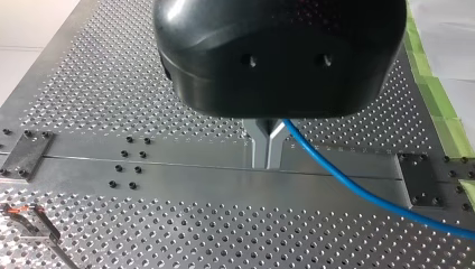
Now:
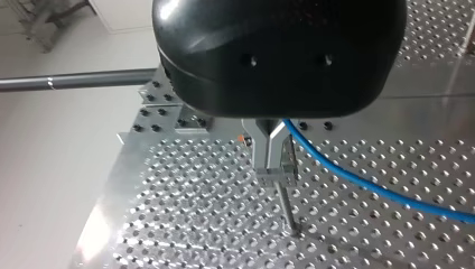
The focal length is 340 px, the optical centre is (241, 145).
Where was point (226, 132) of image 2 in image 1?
[43, 185]
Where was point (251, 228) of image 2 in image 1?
out of view
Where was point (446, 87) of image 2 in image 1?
[226, 162]
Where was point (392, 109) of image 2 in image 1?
[184, 175]
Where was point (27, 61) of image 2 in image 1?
out of view
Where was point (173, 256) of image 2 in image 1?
out of view
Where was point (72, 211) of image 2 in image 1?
out of view
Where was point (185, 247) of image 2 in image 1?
out of view
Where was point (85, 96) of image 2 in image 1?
out of view
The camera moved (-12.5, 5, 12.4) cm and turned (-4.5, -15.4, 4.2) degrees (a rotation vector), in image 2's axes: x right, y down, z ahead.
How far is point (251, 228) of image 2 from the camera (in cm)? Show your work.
Same point in image 1: out of view, so can't triangulate
Depth by eye: about 36.8 cm
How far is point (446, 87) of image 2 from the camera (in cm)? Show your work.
Same point in image 1: (226, 162)
Lens distortion: small
With the camera's turn undone = (226, 162) rotated by (4.5, 15.4, -4.2) degrees = (319, 133)
Shift in x = 319 - 446 = -127 px
Pixels from centre = 319 - 241 = 78 px
Depth = (focal length * move right - pixels from centre * move ahead) / shift = (340 * (-12.5) - 78 * 12.4) / (-127) = (-4250 - 967.2) / (-127) = -5217.2 / (-127) = 41.1 cm
